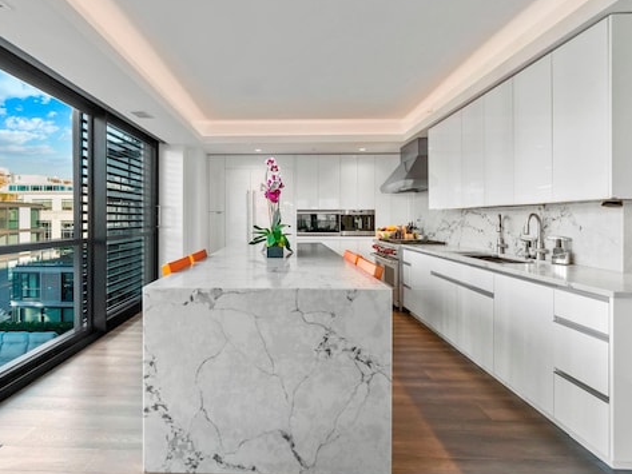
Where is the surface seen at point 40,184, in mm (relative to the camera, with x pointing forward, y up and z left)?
(3262, 446, 2363)

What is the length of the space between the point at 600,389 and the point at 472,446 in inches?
26.7

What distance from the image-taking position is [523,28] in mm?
3001

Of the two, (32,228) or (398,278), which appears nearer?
(32,228)

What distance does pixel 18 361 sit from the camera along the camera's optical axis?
2892mm

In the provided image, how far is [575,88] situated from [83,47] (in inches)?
120

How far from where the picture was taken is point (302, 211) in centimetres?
644

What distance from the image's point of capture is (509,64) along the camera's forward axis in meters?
3.12

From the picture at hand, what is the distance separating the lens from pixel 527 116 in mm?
3094

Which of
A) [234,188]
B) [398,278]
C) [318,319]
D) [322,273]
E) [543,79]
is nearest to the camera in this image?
[318,319]

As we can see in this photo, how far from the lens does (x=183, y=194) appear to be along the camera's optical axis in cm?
573

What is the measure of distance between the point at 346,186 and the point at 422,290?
96.5 inches

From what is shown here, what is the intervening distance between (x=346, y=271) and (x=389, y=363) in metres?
0.62

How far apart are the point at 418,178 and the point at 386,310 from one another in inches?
148

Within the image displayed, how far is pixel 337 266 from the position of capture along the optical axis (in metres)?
2.58

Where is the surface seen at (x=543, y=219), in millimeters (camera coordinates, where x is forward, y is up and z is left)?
(3447, 145, -1805)

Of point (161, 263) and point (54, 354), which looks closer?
point (54, 354)

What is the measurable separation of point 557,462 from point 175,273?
2.20 m

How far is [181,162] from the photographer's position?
18.7 feet

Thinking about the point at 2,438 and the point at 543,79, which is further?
the point at 543,79

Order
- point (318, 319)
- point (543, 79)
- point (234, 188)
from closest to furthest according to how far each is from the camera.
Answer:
point (318, 319), point (543, 79), point (234, 188)

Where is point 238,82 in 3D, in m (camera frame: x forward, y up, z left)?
(3.94, 1.55, 0.78)

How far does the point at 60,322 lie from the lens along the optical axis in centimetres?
362
